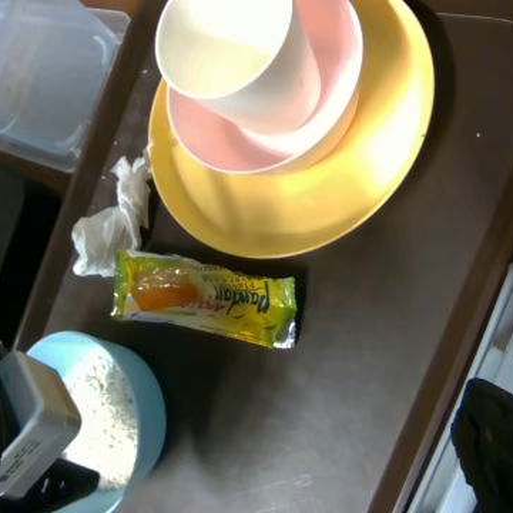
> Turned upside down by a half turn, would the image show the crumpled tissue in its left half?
No
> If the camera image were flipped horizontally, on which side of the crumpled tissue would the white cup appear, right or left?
Left
